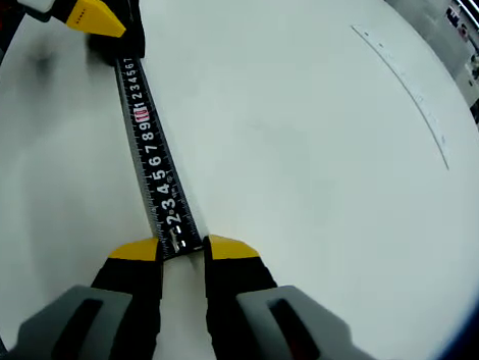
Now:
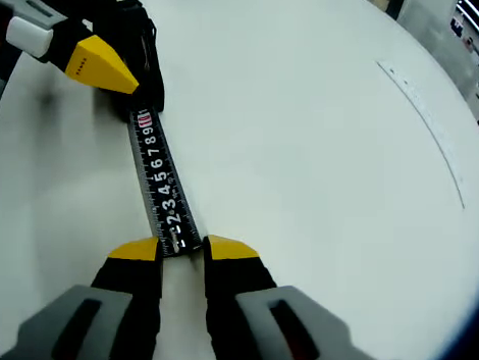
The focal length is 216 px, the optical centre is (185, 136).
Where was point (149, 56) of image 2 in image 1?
[133, 10]
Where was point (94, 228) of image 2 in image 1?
[81, 157]
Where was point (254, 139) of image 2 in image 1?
[222, 80]
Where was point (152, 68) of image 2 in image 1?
[135, 20]
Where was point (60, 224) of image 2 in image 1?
[52, 158]
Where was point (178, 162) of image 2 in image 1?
[155, 99]
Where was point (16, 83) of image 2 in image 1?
[14, 51]
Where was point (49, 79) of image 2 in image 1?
[43, 45]
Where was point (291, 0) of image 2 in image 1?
out of view
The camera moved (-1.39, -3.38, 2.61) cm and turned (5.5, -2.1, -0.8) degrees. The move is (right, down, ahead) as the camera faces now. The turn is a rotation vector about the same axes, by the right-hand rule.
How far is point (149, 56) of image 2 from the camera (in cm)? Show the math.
Match in image 1: (133, 10)
Lens distortion: too large to triangulate
Depth: about 15.0 cm
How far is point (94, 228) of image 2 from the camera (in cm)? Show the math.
Match in image 1: (81, 157)
Lens distortion: too large to triangulate
Depth: about 13.0 cm
